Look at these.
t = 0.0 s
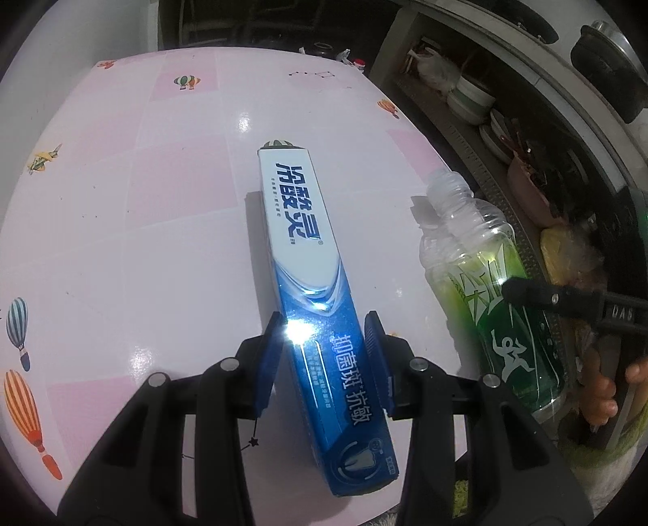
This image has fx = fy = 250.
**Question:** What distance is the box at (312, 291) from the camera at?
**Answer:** 108 millimetres

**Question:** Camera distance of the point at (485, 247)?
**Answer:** 158 millimetres

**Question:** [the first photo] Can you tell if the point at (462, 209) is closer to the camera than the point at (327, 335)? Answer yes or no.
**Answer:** no

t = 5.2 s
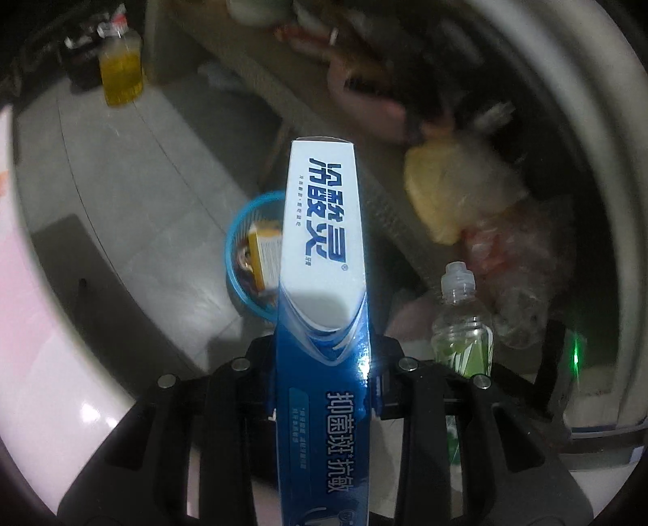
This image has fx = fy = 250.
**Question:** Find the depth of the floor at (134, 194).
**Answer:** 520 millimetres

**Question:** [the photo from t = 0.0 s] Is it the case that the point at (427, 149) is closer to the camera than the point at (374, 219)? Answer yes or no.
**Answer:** no

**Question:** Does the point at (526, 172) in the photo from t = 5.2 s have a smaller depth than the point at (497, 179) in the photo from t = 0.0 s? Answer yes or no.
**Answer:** yes

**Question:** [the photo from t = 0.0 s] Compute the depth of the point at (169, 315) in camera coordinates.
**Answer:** 128 millimetres

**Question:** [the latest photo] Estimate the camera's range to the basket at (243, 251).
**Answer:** 499 millimetres

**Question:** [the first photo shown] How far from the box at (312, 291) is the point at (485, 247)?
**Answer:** 135 millimetres

